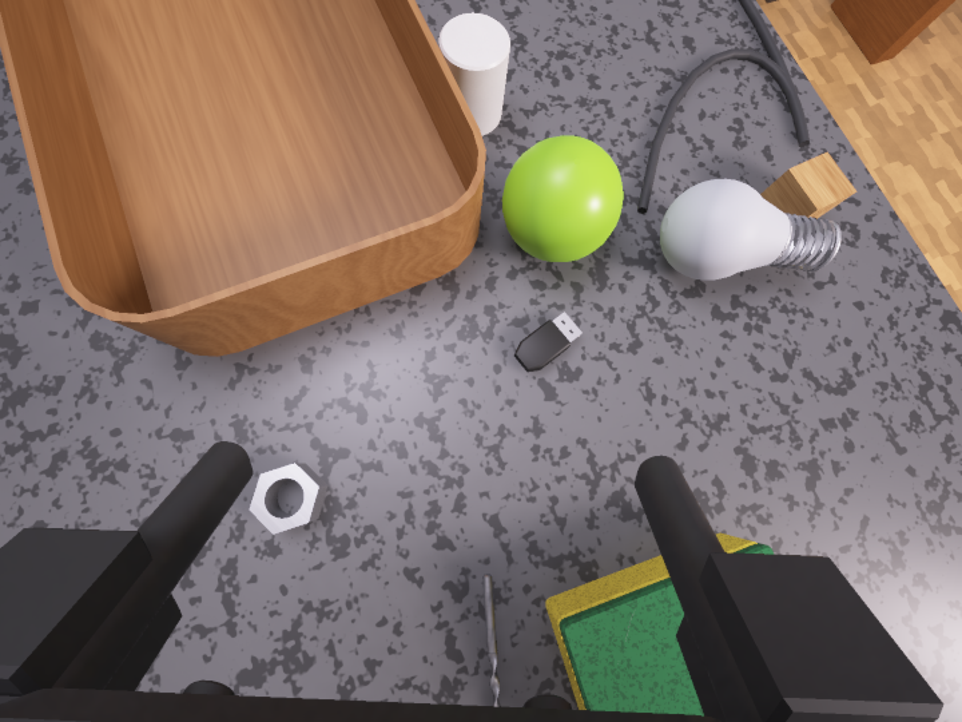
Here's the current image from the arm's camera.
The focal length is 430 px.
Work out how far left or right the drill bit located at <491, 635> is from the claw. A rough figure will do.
right: 13mm

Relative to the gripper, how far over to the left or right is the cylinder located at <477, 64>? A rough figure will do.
right: 3mm

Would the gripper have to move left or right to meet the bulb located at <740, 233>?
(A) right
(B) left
A

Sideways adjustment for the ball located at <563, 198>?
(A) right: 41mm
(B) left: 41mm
A

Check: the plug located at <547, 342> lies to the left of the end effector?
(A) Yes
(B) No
B

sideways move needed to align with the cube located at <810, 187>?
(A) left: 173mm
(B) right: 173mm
B

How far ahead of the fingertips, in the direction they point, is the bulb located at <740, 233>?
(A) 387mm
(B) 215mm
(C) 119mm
C

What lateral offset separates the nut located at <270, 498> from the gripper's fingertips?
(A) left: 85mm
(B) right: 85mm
A

